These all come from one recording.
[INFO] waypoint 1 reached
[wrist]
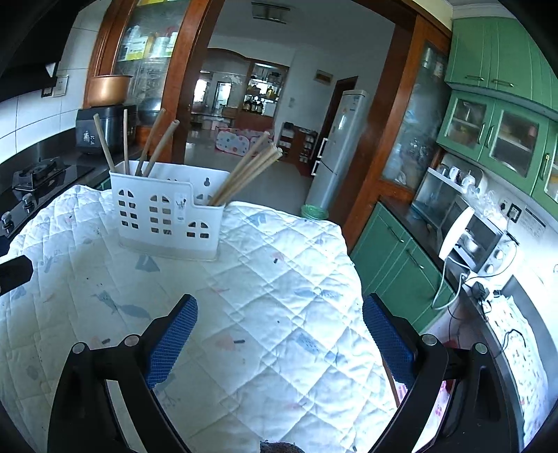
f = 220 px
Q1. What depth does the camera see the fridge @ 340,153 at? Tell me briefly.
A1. Depth: 1769 millimeters.

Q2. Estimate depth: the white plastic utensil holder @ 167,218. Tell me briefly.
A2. Looks like 294 millimeters.

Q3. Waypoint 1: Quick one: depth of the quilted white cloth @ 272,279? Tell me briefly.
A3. Roughly 362 millimeters from the viewpoint.

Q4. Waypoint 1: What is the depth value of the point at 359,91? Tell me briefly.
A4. It's 1460 millimeters away.

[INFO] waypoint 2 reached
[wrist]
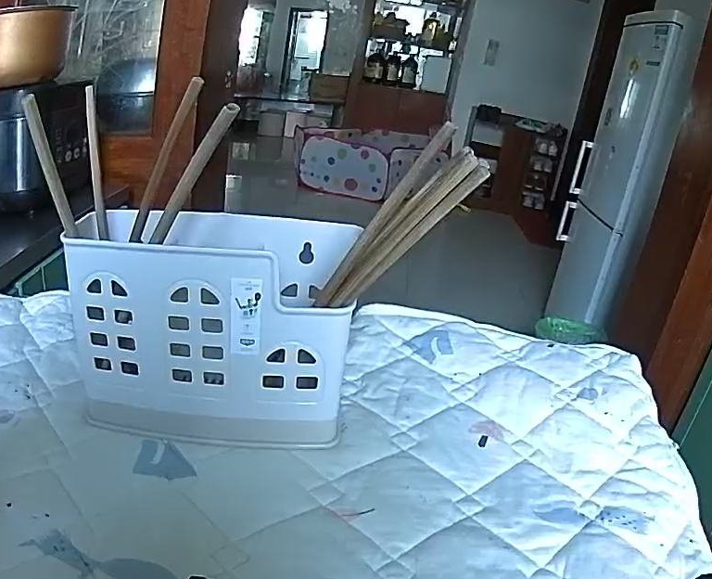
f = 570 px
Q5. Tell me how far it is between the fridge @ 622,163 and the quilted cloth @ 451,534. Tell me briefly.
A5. Estimated: 1862 millimeters.

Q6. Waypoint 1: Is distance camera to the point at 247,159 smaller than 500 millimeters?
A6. yes

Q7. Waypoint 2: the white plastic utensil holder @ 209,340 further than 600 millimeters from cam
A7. no

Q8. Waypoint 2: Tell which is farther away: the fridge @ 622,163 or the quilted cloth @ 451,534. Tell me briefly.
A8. The farther one is the fridge.

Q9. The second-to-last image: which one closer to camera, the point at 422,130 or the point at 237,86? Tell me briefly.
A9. The point at 422,130 is nearer.

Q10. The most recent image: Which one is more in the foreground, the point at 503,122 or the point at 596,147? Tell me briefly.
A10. The point at 596,147, I think.

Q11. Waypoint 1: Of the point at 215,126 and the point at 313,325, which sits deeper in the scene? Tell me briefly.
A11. Looks like the point at 215,126.

